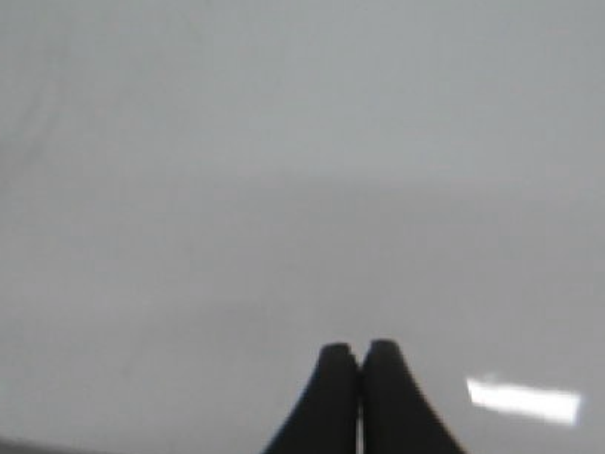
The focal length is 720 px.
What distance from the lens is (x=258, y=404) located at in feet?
0.572

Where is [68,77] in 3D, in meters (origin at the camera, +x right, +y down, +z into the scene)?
(-0.059, -0.038, 0.188)

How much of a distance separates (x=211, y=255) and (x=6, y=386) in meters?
0.057

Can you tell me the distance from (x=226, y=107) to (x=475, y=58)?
0.206ft

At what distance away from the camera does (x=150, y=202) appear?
0.597 ft

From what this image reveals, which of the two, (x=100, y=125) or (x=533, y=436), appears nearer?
(x=533, y=436)

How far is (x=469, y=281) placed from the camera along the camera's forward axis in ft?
0.557

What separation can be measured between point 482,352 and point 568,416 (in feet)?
0.078

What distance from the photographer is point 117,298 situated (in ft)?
0.594

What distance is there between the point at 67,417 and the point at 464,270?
10.0 centimetres

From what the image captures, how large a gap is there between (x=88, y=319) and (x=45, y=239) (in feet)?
0.074

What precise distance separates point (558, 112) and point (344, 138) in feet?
0.171

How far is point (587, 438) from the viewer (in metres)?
0.163

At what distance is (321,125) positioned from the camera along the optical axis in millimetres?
178

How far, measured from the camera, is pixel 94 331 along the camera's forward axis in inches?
7.13

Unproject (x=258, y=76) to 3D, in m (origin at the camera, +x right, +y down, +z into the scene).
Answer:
(-0.011, -0.038, 0.181)

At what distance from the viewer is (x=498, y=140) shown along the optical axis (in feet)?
0.562

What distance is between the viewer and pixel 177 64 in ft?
0.604

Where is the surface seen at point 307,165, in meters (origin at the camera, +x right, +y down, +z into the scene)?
(0.001, -0.015, 0.177)
